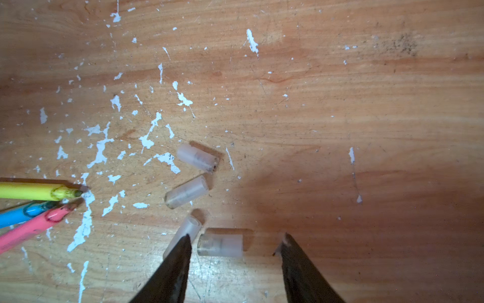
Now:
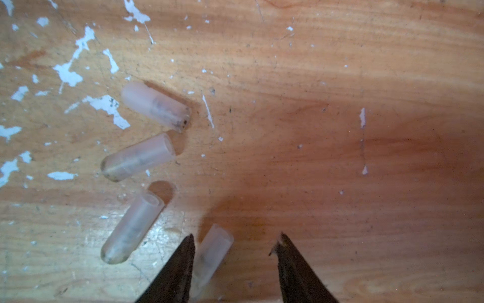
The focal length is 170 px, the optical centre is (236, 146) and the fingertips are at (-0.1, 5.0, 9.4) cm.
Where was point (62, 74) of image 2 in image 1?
[143, 141]
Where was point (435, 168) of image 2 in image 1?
[431, 195]
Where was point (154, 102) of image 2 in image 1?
[195, 156]
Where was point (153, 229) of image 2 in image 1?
[194, 243]
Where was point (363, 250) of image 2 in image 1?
[366, 271]
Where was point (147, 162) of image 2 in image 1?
[191, 196]
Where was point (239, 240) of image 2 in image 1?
[256, 256]
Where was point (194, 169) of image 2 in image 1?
[221, 200]
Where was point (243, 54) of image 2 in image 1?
[253, 117]
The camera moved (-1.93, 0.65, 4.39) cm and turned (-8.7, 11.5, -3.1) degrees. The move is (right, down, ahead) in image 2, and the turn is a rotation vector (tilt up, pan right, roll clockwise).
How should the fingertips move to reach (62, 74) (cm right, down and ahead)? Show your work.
In image 1: (143, 141)
Lens distortion: small, but non-square pixels can throw off triangulation
Depth ≈ 10.5 cm
Right of the camera ≈ -10.8 cm
Down from the camera ≈ -4.2 cm
Offset = (right, down, depth) - fingertips = (-10.8, -4.2, 10.5) - (-0.1, 5.0, 9.4) = (-10.7, -9.2, 1.1) cm
If I closed now, would that point be between the fingertips? no
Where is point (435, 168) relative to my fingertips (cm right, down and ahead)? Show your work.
In image 1: (431, 195)
Lens distortion: small
Corrected for the turn = (431, 195) rotated by (8.7, -11.5, 3.1) degrees = (360, 170)
Shift in x = 360 - 435 = -75 px
Pixels from centre = 360 - 236 = 124 px
Depth = (focal length * move right - pixels from centre * move ahead) / shift = (170 * (-1.93) - 124 * 4.39) / (-75) = (-328.1 - 544.36) / (-75) = -872.46 / (-75) = 11.6 cm
Right of the camera = (x - centre x) * depth / focal length = (435 - 236) * 11.6 / 170 = 13.6 cm
Down from the camera = (y - centre y) * depth / focal length = (168 - 146) * 11.6 / 170 = 1.5 cm
Offset = (right, down, depth) - fingertips = (13.6, 1.5, 11.6) - (-0.1, 5.0, 9.4) = (13.7, -3.5, 2.2) cm
If I closed now, would that point be between the fingertips? no
